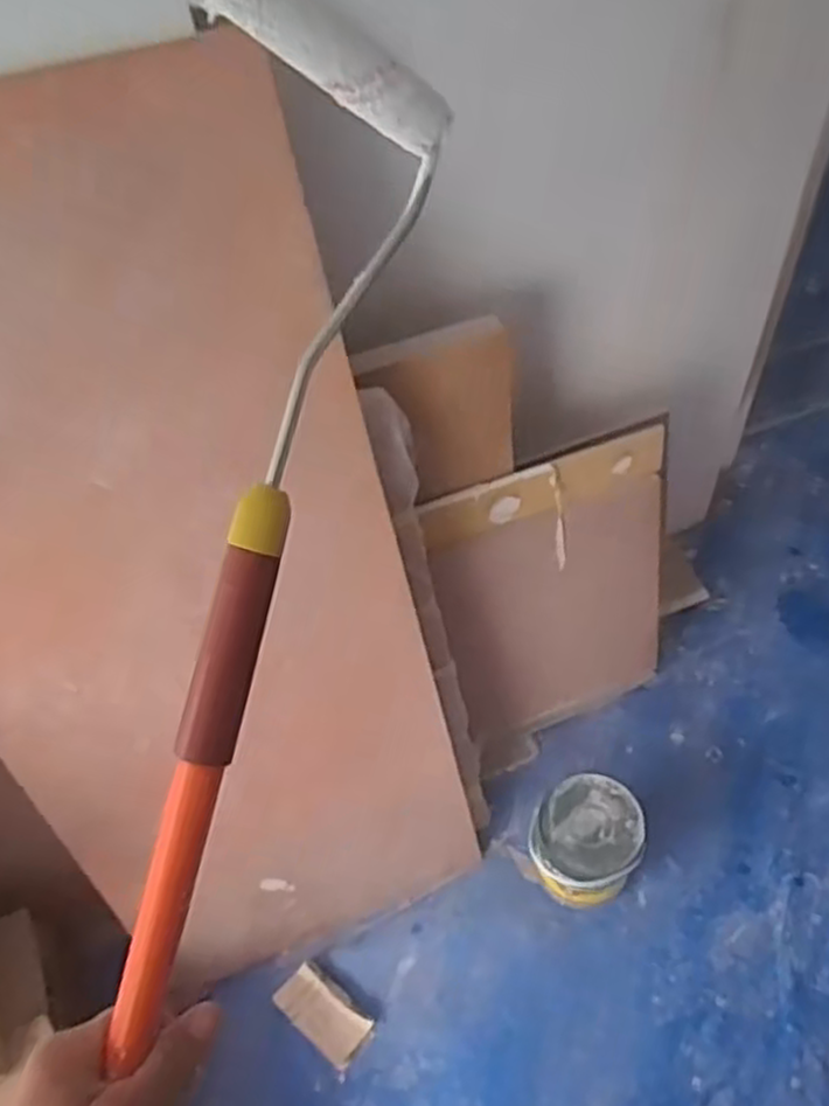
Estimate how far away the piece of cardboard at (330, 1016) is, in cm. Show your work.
Edge pixels: (286, 978), (359, 1053)
True size ≈ 16.3 cm
Size in pixels = √((359 - 286)² + (1053 - 978)²) = 105 px
Focal length ≈ 860 px
Distance = focal length × true size / size in pixels = 860 × 16.3 / 105 = 133.5 cm
